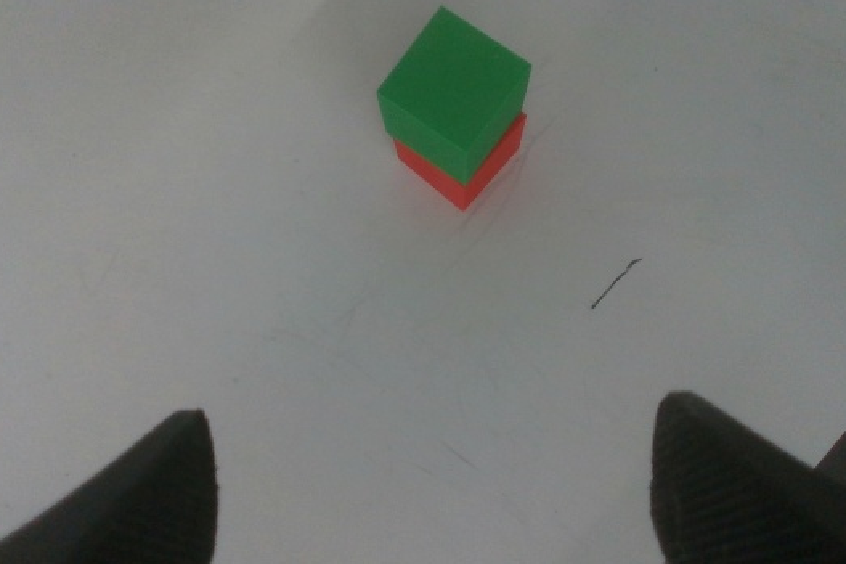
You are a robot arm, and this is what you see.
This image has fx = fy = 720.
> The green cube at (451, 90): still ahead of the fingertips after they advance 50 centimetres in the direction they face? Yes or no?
no
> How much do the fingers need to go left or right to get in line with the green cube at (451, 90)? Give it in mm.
right by 12 millimetres
